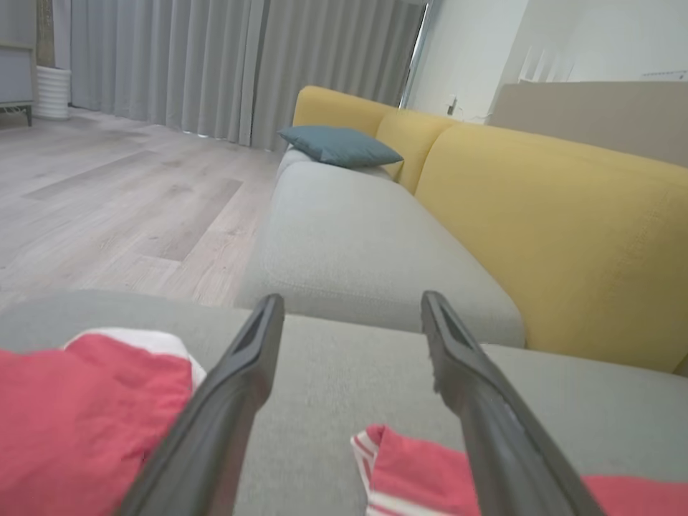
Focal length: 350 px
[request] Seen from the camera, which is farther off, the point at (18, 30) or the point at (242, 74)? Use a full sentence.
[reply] Of the two, the point at (18, 30) and the point at (242, 74), the farther is the point at (242, 74).
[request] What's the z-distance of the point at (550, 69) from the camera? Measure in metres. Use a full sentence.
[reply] The point at (550, 69) appears at a camera distance of 1.63 metres.
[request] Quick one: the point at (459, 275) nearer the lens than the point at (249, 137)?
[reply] yes
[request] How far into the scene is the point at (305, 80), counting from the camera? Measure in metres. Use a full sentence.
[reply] The range from the camera to the point at (305, 80) is 3.40 metres.
